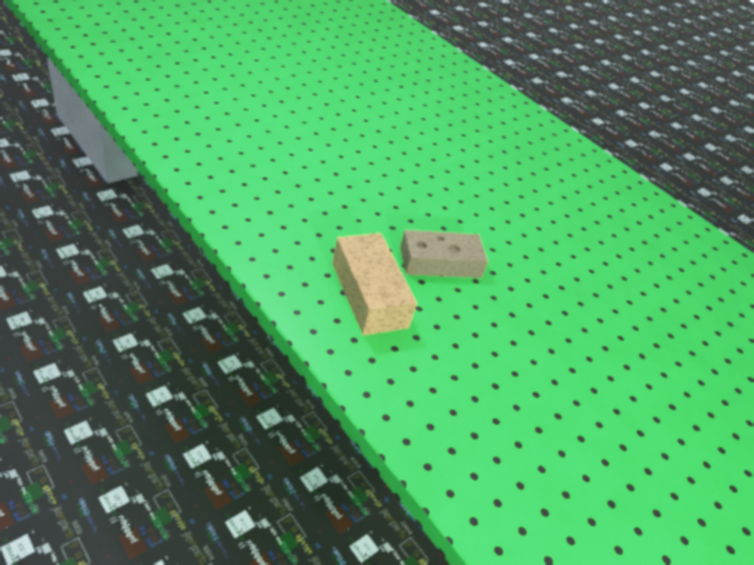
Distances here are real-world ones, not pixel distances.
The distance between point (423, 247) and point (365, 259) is 100 mm.
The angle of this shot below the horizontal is 44°.
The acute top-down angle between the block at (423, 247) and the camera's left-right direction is 7°.
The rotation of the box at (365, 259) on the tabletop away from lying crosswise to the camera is 70°.
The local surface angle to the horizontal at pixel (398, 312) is 89°.
